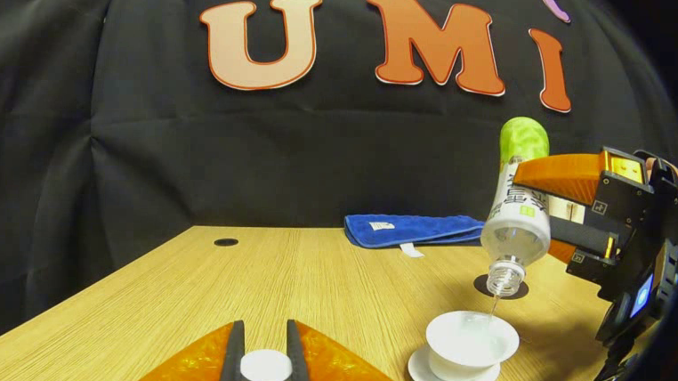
Tell me which of the point at (x=153, y=296) and the wooden table at (x=244, y=286) is more distant from the lens. Not visible? Then just say "unknown".
wooden table at (x=244, y=286)
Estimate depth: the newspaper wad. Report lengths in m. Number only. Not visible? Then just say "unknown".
unknown
Where in the image do you see a folded blue cloth, and how far from the camera (in m)? Not visible? Then just say "unknown".
(x=411, y=230), 0.633 m
Compute the depth of the point at (x=303, y=197) in camera coordinates. Report lengths in m. Number only.
0.703
